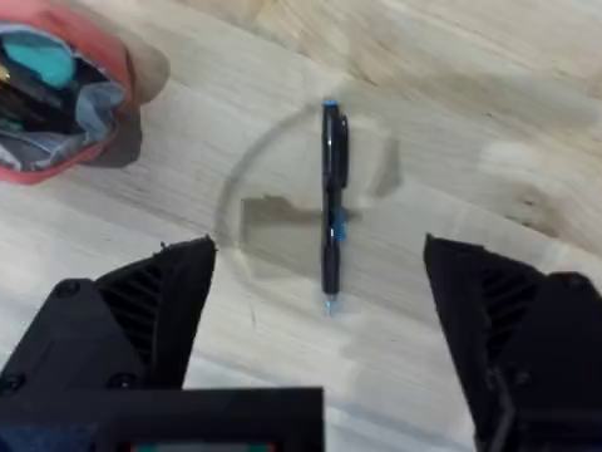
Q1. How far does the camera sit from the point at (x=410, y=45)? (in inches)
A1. 11.2 inches

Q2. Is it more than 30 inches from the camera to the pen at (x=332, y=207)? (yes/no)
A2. no

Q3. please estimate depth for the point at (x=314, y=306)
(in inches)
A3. 12.9 inches

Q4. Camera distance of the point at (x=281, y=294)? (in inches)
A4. 12.9 inches

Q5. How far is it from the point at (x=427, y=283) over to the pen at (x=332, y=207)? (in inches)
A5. 3.4 inches

